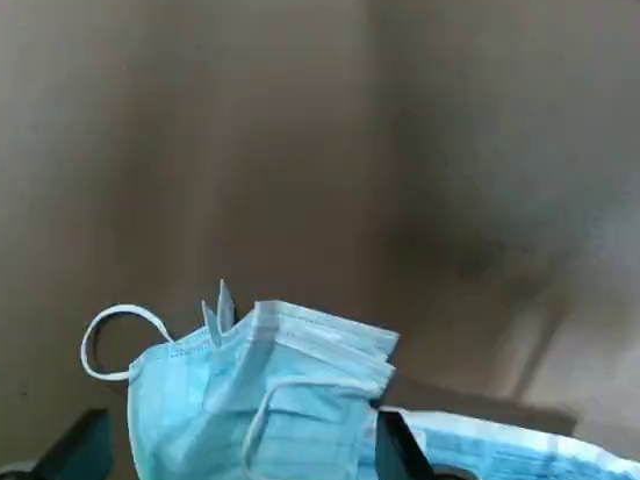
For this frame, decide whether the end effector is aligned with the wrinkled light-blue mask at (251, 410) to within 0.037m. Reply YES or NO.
YES

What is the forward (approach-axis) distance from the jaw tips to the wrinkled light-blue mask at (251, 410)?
Roughly 0.055m.

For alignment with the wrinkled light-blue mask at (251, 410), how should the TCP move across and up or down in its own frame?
0.002m to the left, 0.023m down.

